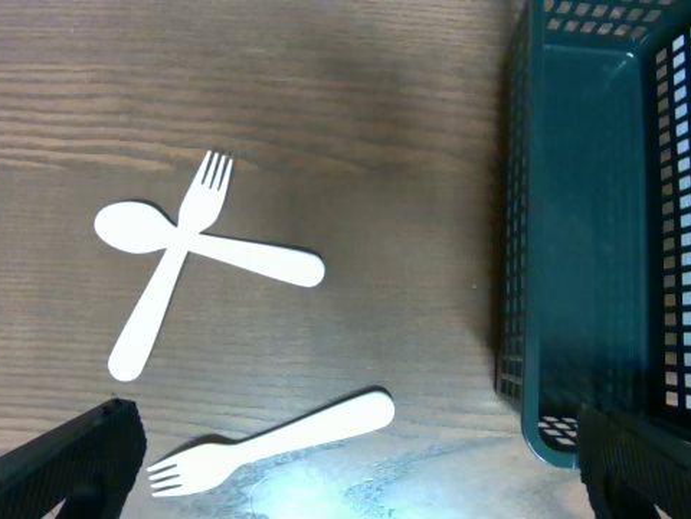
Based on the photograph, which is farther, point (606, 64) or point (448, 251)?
point (606, 64)

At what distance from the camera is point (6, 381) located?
303 millimetres

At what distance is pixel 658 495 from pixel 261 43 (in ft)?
1.177

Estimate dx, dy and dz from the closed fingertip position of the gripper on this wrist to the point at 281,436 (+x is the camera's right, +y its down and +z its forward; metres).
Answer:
(-0.042, 0.079, 0.203)

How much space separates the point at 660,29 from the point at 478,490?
0.337m

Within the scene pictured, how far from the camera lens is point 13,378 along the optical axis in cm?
30.4

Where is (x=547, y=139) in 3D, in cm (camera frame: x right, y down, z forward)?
(14.7, -8.7, 33.6)

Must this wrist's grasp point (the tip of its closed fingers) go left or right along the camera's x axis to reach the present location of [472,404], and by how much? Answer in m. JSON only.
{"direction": "right", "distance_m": 0.083}

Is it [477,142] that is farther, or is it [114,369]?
[477,142]

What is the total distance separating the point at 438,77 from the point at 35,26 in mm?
302

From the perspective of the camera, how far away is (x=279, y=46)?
0.347 metres

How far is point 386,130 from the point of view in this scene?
33.7cm

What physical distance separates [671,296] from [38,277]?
1.369ft

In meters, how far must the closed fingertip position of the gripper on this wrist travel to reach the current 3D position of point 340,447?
0.221

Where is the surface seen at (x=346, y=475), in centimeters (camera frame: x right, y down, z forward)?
(0.0, 13.7, 29.6)

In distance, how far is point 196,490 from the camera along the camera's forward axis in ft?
0.959

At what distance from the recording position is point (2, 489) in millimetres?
64

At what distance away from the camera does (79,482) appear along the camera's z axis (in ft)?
0.264

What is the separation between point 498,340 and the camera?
1.014ft

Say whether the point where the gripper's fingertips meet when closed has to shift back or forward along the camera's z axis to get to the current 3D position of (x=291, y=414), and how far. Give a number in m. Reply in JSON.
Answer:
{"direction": "forward", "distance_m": 0.207}

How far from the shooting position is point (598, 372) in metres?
0.307

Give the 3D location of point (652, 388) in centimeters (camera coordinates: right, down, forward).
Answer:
(20.1, 8.4, 30.0)

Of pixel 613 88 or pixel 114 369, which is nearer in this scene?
pixel 114 369

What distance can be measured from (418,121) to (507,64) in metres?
0.083

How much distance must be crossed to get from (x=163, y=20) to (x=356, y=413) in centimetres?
31.6
